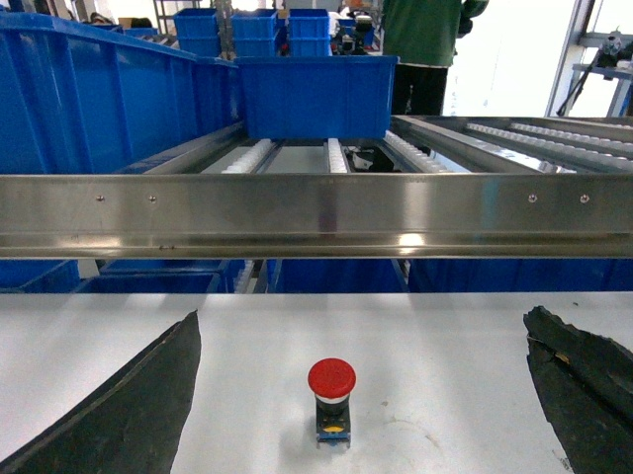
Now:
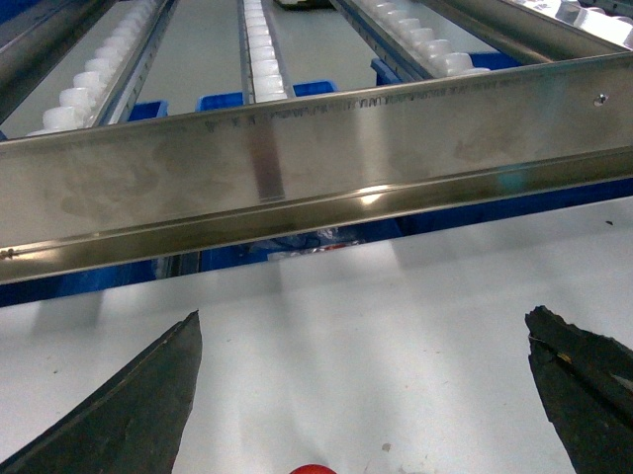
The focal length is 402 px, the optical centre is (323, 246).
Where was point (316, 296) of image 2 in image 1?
[349, 316]
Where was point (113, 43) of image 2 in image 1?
[243, 160]
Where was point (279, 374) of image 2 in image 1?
[317, 353]
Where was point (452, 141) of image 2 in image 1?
[443, 210]
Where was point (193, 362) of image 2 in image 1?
on the gripper
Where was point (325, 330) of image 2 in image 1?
[353, 335]
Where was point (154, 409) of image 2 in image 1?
on the gripper
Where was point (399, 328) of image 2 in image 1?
[405, 341]
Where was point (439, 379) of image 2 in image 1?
[429, 373]
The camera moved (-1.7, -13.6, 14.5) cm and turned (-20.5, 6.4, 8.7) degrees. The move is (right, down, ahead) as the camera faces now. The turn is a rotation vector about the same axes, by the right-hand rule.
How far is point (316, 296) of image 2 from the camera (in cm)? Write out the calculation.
Same point in image 1: (349, 316)
Lens distortion: small
Corrected for the turn = (349, 316) rotated by (20.5, -6.4, -8.7) degrees = (303, 170)
Disparity in y = 170 - 296 = -126 px
Pixels from centre = 170 - 246 = -76 px
Depth = (focal length * move down - pixels from centre * move ahead) / disparity = (402 * (-13.6) - (-76) * 14.5) / (-126) = (-5467.2 - (-1102)) / (-126) = -4365.2 / (-126) = 34.6 cm
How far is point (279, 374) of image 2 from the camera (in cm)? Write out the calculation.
Same point in image 1: (317, 353)
Lens distortion: small
Corrected for the turn = (317, 353) rotated by (20.5, -6.4, -8.7) degrees = (277, 210)
Disparity in y = 210 - 374 = -164 px
Pixels from centre = 210 - 246 = -36 px
Depth = (focal length * move down - pixels from centre * move ahead) / disparity = (402 * (-13.6) - (-36) * 14.5) / (-164) = (-5467.2 - (-522)) / (-164) = -4945.2 / (-164) = 30.2 cm
